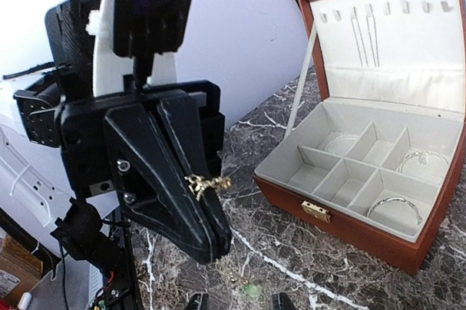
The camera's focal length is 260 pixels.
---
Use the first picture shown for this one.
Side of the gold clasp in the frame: right.
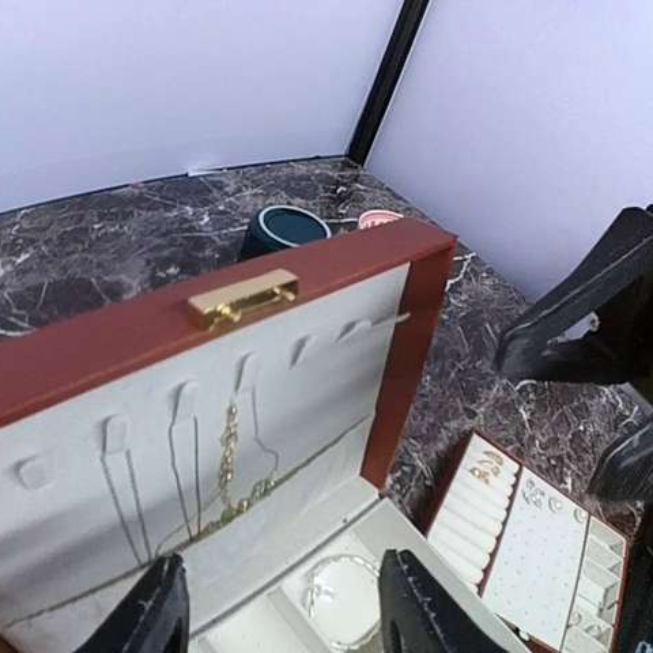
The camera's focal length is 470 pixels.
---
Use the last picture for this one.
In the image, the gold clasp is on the left.
